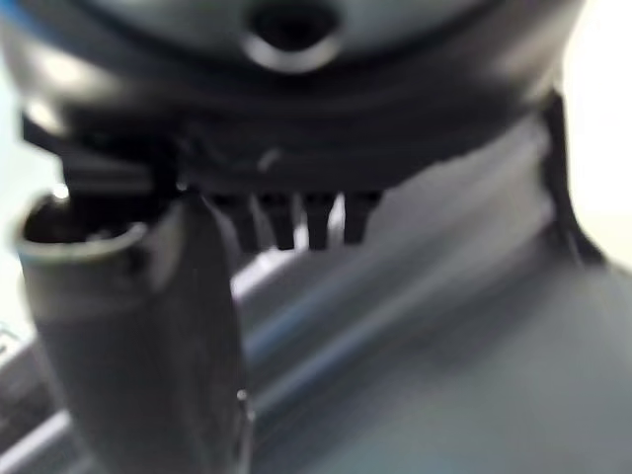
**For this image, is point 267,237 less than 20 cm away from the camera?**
yes

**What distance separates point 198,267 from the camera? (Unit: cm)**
roughly 6.2 cm

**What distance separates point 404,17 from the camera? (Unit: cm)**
roughly 3.9 cm

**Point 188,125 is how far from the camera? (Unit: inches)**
roughly 1.9 in

